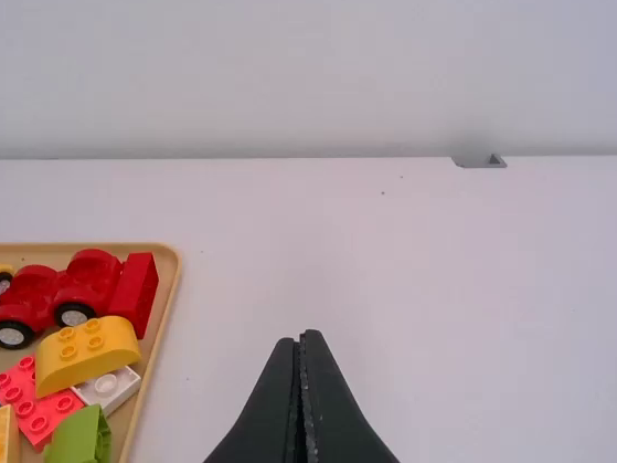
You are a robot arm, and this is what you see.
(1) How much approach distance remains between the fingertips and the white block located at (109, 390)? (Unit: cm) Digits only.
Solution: 12.0
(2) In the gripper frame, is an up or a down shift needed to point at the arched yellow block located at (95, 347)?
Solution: down
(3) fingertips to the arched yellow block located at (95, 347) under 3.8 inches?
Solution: no
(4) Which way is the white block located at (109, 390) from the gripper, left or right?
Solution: left
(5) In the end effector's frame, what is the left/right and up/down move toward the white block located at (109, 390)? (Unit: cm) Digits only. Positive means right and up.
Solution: (-11.9, -15.3)
